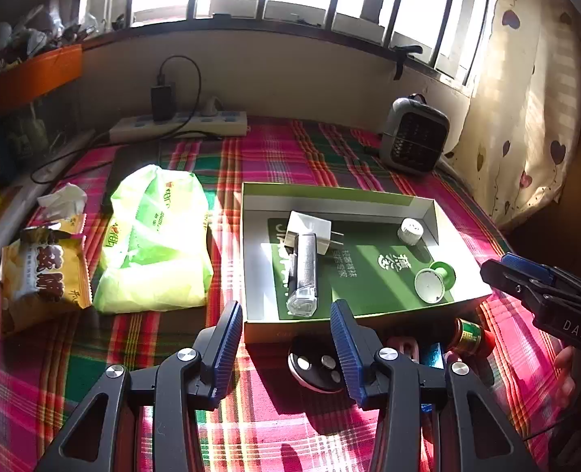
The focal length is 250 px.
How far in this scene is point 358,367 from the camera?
7.1 centimetres

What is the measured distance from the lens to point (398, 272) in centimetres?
23.5

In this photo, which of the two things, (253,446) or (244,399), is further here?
(244,399)

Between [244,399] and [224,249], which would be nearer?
[244,399]

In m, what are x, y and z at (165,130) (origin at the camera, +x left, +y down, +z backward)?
(0.211, -0.180, -0.358)

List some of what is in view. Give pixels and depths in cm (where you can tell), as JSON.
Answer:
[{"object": "green-and-white spool", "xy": [433, 282], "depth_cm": 19.9}, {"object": "green plastic bag", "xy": [155, 242], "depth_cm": 14.1}, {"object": "white round cap", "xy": [410, 230], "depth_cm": 25.6}, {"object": "grey fan heater", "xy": [413, 140], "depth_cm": 37.4}, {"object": "yellow snack packet", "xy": [42, 278]}, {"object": "white charger plug", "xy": [309, 227], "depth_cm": 22.7}]

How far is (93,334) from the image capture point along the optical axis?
0.447ft

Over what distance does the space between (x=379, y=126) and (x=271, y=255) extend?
49.0cm

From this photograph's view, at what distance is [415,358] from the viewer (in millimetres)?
151

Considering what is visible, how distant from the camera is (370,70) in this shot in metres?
0.444

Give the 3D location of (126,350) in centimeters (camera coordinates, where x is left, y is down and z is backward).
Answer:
(11.8, 8.2, -13.7)

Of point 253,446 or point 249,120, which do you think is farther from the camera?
point 249,120

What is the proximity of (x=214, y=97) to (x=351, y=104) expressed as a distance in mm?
301

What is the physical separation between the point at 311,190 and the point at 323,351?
16.1 cm

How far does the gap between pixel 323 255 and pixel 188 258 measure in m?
0.128

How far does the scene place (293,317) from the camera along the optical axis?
182 millimetres

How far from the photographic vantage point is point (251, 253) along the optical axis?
8.69 inches

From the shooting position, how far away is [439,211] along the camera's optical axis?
10.91 inches
